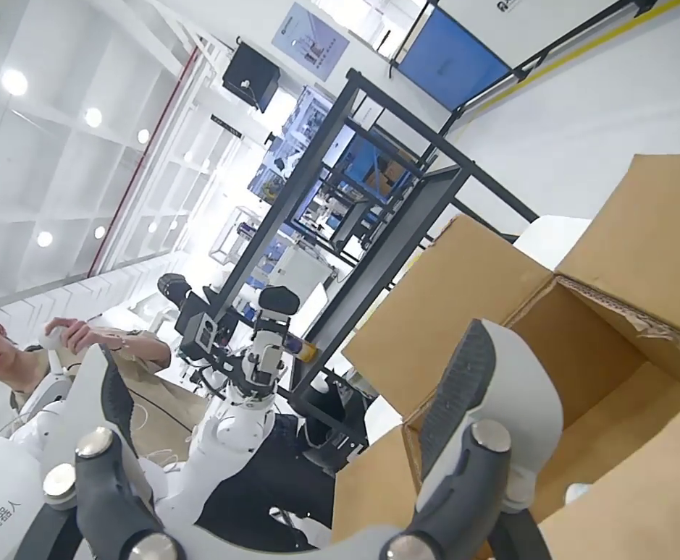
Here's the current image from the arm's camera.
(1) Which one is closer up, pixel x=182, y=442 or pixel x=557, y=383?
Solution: pixel x=557, y=383
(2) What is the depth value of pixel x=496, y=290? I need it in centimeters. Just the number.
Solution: 39.4
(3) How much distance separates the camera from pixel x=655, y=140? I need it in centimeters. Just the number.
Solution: 150.1
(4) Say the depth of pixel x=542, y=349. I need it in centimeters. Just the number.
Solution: 38.6
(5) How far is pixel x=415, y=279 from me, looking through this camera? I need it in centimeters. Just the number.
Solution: 44.9
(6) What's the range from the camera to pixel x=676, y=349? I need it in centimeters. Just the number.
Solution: 26.6
